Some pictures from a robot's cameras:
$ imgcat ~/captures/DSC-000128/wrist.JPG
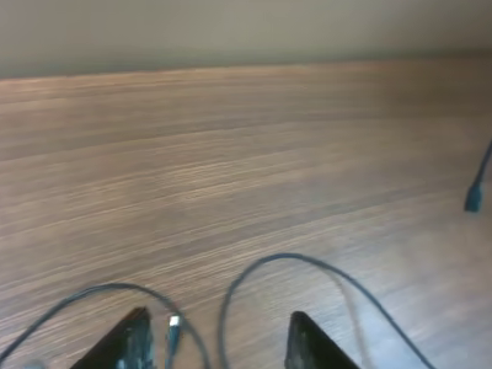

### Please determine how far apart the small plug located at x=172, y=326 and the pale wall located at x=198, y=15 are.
0.334m

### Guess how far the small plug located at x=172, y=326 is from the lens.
0.335m

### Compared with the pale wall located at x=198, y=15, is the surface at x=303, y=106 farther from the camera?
Yes

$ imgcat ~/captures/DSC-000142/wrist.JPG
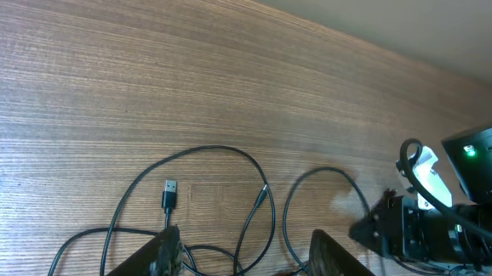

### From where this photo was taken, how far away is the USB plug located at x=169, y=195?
0.287m

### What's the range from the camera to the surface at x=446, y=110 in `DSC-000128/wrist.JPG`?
0.667m

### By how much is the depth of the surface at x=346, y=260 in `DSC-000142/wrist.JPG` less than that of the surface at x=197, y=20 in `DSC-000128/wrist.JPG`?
0.386m

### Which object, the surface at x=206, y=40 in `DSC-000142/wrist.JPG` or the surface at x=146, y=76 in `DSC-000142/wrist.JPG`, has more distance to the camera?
The surface at x=206, y=40 in `DSC-000142/wrist.JPG`

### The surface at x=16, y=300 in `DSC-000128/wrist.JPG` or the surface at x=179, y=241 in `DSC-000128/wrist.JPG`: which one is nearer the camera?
The surface at x=16, y=300 in `DSC-000128/wrist.JPG`

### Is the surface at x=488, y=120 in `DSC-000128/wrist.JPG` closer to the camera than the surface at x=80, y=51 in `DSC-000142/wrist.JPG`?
No

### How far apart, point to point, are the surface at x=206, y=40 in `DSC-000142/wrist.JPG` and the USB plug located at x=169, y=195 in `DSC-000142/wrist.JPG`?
0.206m

